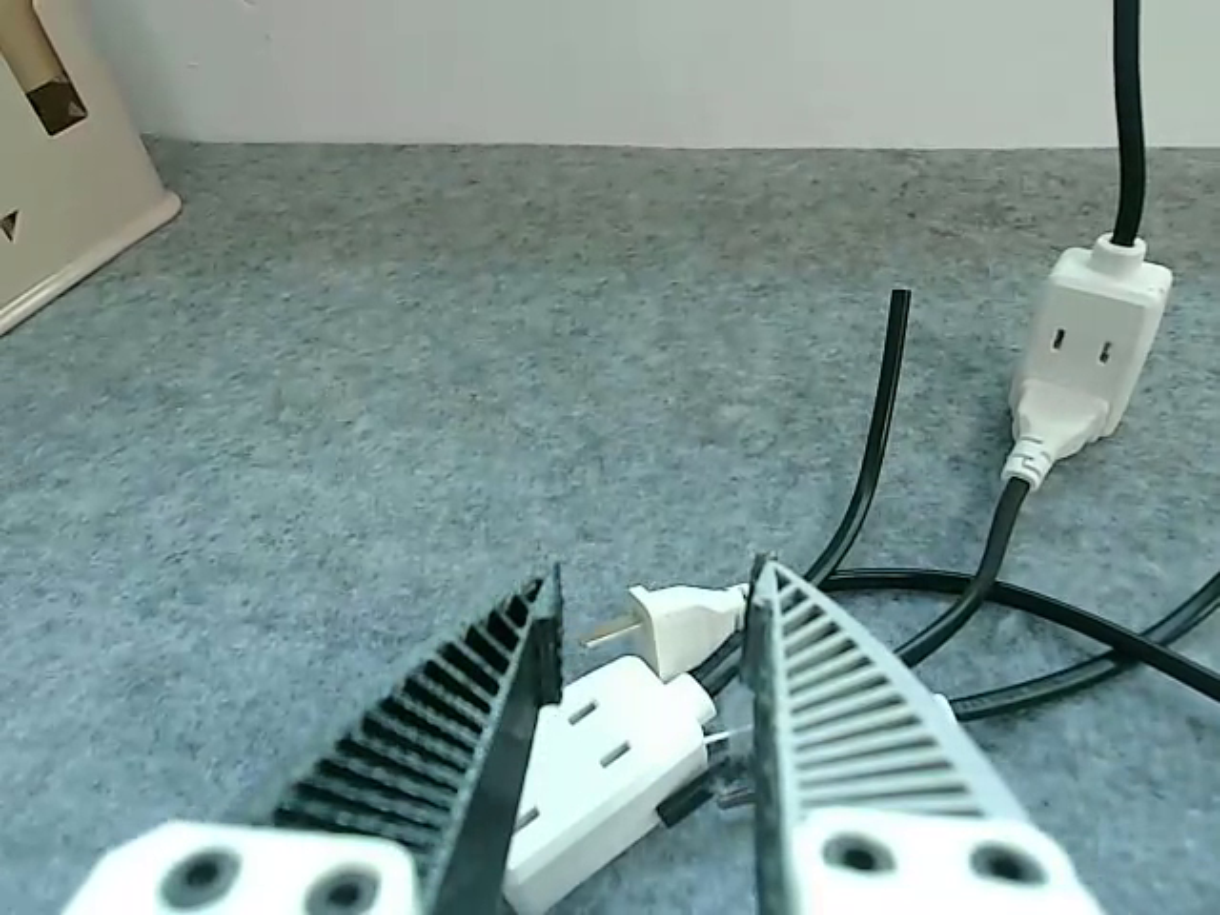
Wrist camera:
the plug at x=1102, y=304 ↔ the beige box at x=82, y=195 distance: 394 mm
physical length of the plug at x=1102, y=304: 63 mm
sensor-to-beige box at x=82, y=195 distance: 375 mm
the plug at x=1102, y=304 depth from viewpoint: 220 mm
